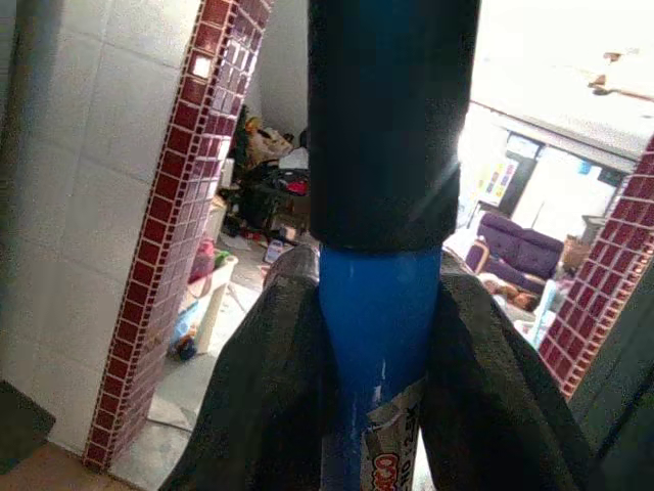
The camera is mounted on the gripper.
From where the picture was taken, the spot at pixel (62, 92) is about 33.2 inches away.
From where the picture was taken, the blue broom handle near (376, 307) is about 2.6 inches away.
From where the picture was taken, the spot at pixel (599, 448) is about 33.4 inches away.
